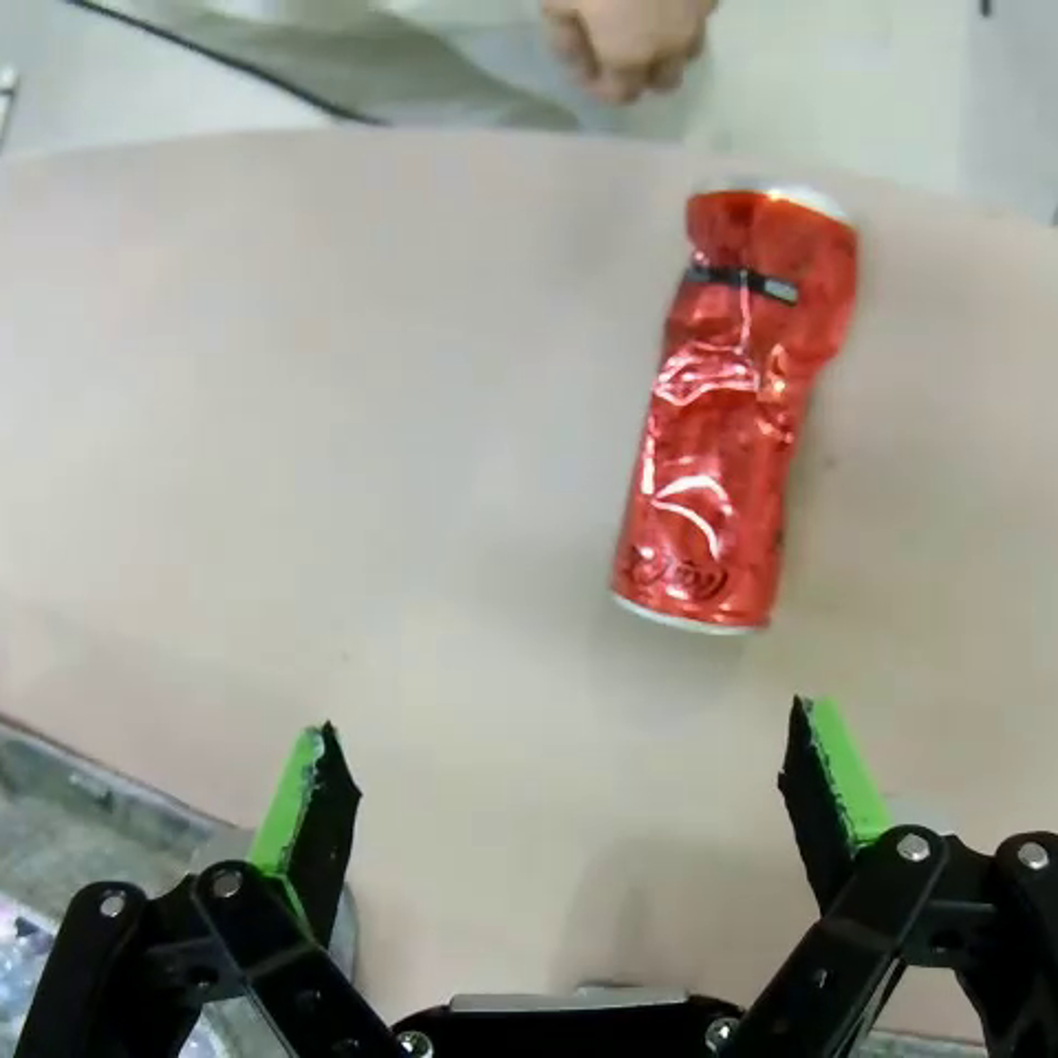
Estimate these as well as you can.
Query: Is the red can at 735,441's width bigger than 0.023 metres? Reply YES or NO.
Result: YES
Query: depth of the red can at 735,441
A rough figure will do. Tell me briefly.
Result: The distance from the camera to the red can at 735,441 is 8 inches.
